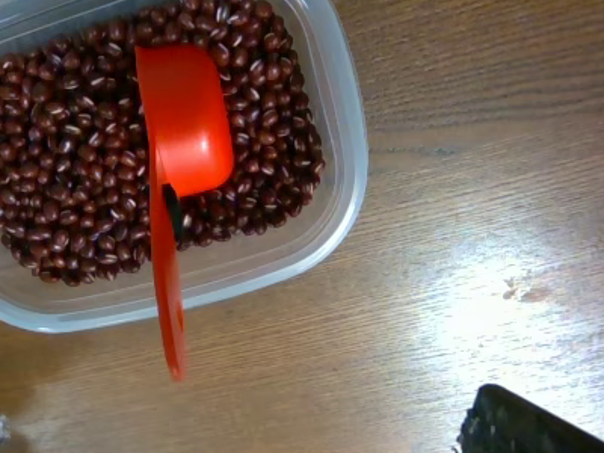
[request] If a pan meant to centre the scoop seen at (178,83) went the right way but far too far, which edge of the view would the scoop seen at (178,83) drift toward, left or right?
[reply] right
[request] If the scoop seen at (178,83) were pushed directly away from the centre of the photo, which way would it move in the image, right or left?
[reply] left
